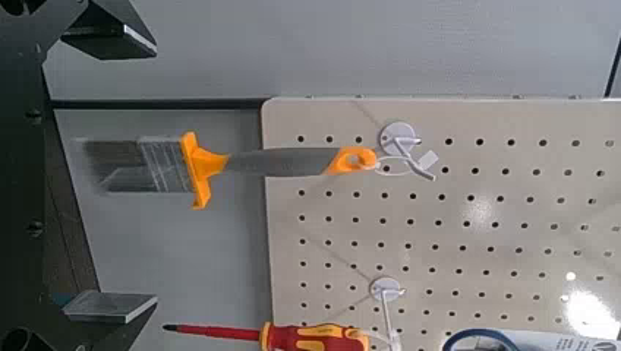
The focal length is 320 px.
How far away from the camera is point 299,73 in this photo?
12.80 inches

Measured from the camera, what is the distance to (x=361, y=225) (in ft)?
1.127

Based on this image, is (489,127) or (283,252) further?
(283,252)

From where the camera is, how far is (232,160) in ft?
0.773

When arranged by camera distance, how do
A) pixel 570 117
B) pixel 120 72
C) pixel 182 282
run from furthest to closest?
pixel 182 282, pixel 120 72, pixel 570 117

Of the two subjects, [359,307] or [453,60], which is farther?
[359,307]

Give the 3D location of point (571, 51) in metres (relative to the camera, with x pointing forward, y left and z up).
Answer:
(0.296, -0.244, 0.120)

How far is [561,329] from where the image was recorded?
36.0 cm

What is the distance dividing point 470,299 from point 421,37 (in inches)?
11.38

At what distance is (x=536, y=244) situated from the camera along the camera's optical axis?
13.02 inches

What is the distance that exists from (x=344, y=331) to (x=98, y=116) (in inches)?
13.96

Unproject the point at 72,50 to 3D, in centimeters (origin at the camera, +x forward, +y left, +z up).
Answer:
(33.9, 25.9, 13.9)

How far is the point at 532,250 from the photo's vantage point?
0.333 meters

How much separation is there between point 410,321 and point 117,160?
349mm

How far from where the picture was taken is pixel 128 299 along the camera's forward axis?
12.2 cm

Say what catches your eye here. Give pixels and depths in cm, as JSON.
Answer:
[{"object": "brush", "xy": [220, 161], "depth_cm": 23.7}]

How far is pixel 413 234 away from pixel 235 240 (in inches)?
8.45

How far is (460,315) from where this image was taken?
1.203ft
